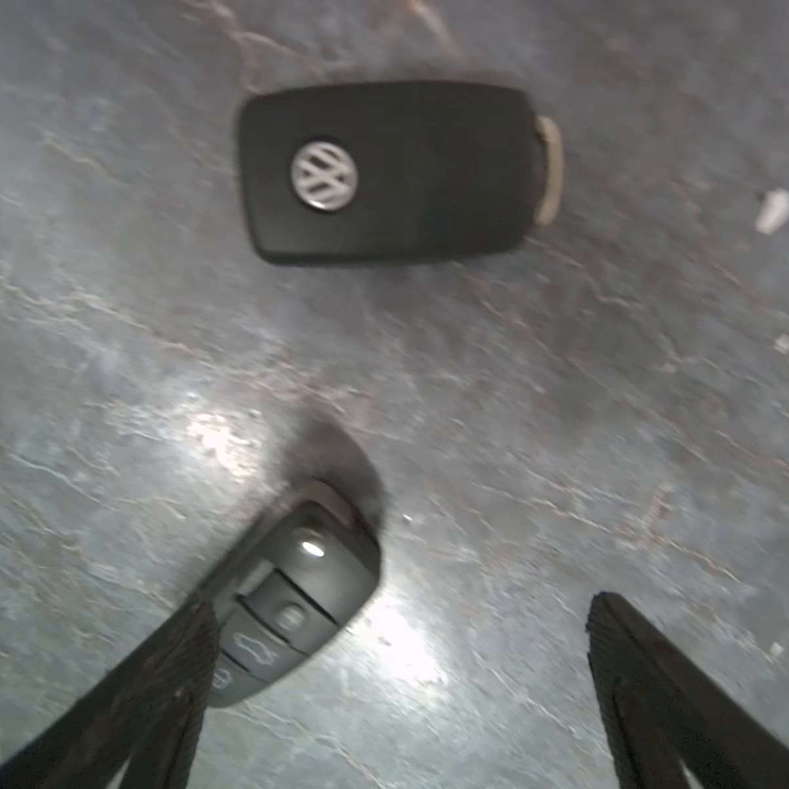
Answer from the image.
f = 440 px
- Say whether the fob at (380, 171) is less than 4 centimetres from the pincer tips. Return a boolean.
= False
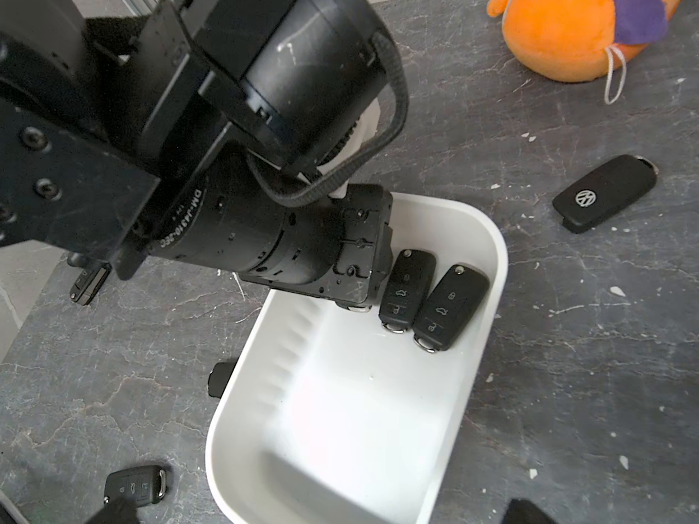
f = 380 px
- Say whether the black car key at (455, 298) is less than 50 centimetres from the pincer tips. Return a boolean.
= True
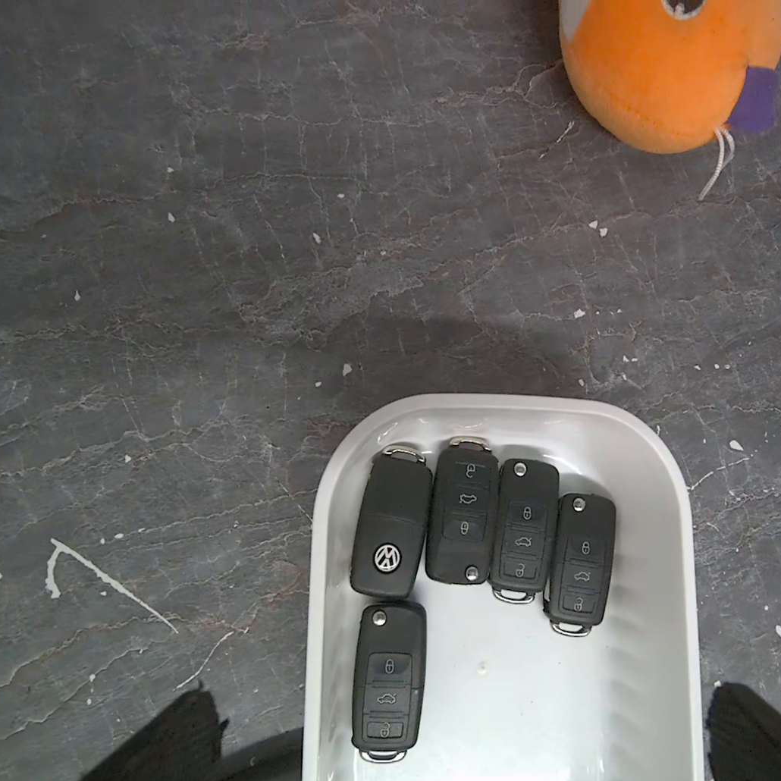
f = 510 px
- Say whether the black car key at (391, 623) is less than 8 centimetres from the pincer tips. Return a boolean.
= False
